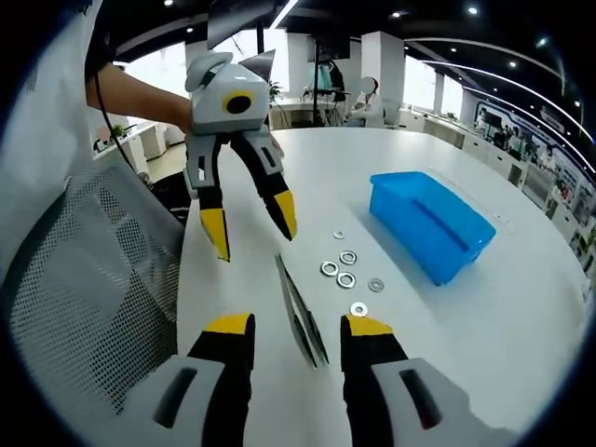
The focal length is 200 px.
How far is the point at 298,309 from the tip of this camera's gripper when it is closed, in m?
0.039

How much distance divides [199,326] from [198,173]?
0.455 feet

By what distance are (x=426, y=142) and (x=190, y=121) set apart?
3.014ft

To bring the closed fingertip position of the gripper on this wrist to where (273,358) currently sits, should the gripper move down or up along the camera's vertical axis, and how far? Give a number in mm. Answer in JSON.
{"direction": "down", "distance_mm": 39}

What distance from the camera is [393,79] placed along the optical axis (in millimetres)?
2856

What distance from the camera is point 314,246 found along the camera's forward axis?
0.735 ft

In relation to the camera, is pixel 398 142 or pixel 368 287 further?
pixel 398 142

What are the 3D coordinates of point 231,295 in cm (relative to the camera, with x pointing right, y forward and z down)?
(-6.5, 17.3, 6.4)

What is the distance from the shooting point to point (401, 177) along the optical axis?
0.268m

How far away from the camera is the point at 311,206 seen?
0.287 m

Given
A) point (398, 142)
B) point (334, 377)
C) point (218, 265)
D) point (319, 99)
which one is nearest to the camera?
point (334, 377)

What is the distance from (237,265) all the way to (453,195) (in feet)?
1.017

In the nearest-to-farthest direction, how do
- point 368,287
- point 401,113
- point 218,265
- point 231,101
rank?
point 231,101 → point 368,287 → point 218,265 → point 401,113

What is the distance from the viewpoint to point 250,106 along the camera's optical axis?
0.491 ft

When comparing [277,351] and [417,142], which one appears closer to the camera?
[277,351]

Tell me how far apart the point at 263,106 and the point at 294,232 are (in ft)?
0.419

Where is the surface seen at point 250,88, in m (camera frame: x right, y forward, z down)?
(-0.041, 0.133, -0.119)

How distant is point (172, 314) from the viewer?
16.7cm

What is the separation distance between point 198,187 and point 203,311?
0.114 metres

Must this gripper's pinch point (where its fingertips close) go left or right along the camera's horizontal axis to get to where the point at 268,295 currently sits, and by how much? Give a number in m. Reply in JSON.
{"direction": "left", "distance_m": 0.032}

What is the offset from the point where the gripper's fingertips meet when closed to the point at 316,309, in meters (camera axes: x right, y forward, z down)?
(0.011, 0.038, 0.010)

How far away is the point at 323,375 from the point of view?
0.117 metres

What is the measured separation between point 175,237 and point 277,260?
153 millimetres

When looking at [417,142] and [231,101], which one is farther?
[417,142]

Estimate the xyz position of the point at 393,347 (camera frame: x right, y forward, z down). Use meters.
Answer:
(0.040, 0.065, 0.051)

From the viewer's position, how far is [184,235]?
0.238 m

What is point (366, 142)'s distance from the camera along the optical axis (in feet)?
1.857
